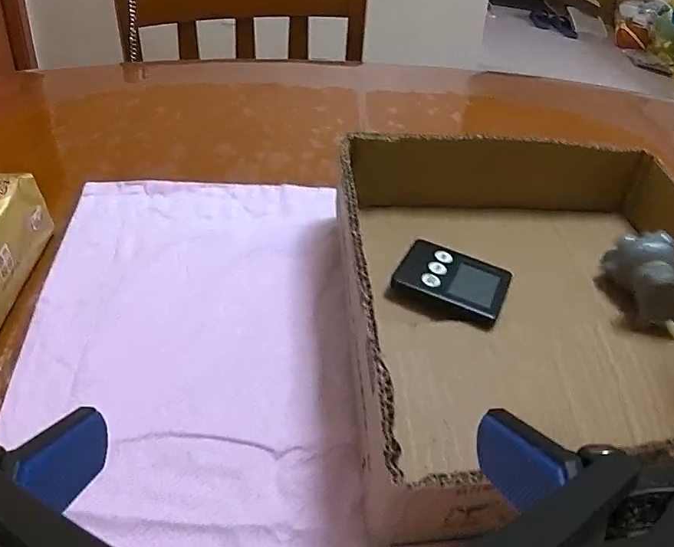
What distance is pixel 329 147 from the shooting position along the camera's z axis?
19.10 inches

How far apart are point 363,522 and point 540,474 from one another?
172 millimetres

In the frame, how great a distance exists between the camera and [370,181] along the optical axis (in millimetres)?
391

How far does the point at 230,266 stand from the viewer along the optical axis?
371 mm

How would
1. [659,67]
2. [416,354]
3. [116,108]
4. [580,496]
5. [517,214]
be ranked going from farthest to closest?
[659,67]
[116,108]
[517,214]
[416,354]
[580,496]

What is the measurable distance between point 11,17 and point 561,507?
2.293m

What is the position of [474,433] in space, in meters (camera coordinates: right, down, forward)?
(0.071, 0.081, 0.278)

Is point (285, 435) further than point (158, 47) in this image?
No

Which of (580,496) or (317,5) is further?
(317,5)

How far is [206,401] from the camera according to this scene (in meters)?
0.297

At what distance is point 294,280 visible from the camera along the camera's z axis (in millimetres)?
366

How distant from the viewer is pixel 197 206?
0.414 metres

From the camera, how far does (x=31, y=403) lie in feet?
0.926

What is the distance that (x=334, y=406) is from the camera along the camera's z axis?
0.301 meters

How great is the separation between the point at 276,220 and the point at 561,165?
216 millimetres

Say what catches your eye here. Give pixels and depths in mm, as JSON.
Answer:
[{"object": "black timer", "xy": [451, 283], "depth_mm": 339}, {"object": "glossy wooden worktop", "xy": [223, 109], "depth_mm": 525}, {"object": "pink cloth", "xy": [185, 316], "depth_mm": 338}]

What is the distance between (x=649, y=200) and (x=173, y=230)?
14.18 inches

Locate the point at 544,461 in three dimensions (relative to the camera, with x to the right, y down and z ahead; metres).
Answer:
(0.042, 0.037, 0.104)
